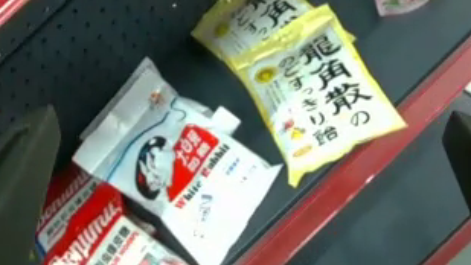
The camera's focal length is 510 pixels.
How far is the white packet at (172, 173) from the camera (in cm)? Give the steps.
Physical size ~ 12.1 cm
Endpoints: (145, 207), (215, 122)
Size in the image = sqrt((215 - 145)**2 + (207 - 122)**2) = 110 px
Depth = focal length * physical size / size in the image = 510 * 12.1 / 110 = 56.1 cm
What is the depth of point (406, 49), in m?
0.564
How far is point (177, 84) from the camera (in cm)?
66.4
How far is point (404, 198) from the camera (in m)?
0.876
